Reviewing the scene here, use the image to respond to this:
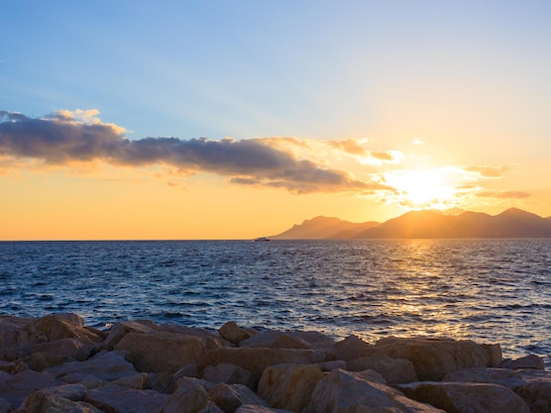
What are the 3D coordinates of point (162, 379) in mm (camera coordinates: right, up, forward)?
(-2293, -3512, 10267)

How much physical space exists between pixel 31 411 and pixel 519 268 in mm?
63870

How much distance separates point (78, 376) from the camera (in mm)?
10134

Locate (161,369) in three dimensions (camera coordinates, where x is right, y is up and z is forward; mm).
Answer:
(-2593, -3711, 11509)

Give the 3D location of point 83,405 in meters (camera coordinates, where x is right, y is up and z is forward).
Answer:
(-2.88, -2.99, 7.65)

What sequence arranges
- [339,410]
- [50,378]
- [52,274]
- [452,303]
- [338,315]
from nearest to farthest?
[339,410] → [50,378] → [338,315] → [452,303] → [52,274]

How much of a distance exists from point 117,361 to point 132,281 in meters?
38.6

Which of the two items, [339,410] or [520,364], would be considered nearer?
[339,410]

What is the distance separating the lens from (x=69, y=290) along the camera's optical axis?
1592 inches

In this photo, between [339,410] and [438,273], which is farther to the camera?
[438,273]

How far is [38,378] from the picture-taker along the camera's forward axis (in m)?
9.84

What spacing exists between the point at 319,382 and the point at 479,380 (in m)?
3.30

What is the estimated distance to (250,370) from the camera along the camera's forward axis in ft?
34.9

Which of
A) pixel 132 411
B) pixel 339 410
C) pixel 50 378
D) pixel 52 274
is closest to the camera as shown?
pixel 339 410

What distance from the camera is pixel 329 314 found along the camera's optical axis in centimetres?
2698

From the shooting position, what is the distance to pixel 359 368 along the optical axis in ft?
33.9

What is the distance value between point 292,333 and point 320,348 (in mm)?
1347

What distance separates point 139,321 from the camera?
51.9 ft

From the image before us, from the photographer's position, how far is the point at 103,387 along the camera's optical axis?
28.9ft

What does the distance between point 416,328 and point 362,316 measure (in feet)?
11.7

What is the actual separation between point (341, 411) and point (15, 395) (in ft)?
20.0

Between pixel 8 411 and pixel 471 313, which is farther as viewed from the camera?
pixel 471 313

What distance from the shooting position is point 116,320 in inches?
1033
